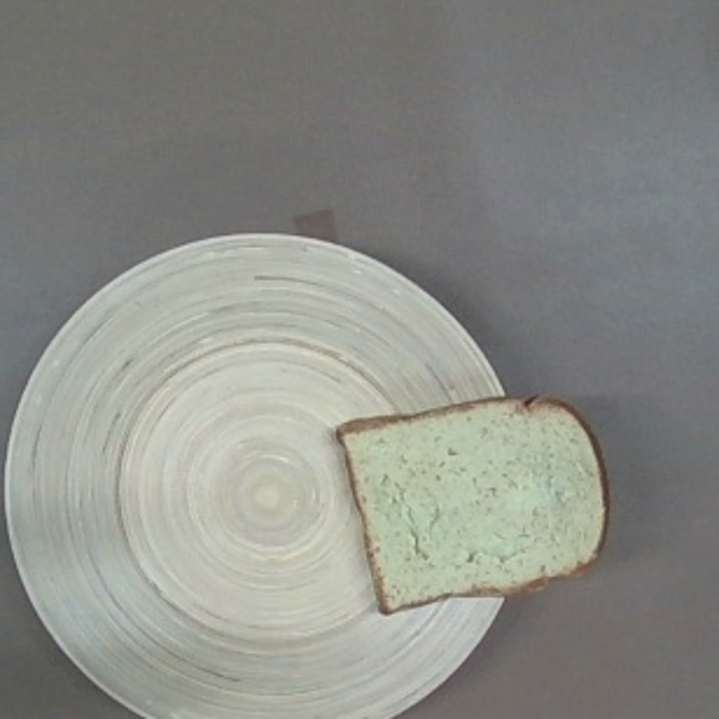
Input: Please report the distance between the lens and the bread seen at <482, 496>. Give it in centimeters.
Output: About 50.5 centimeters from the camera.
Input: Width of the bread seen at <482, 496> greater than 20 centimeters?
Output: no
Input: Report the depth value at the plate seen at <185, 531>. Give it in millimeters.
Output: The depth is 556 millimeters.
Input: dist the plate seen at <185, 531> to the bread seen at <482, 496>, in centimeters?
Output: Best guess: 18.4 centimeters.
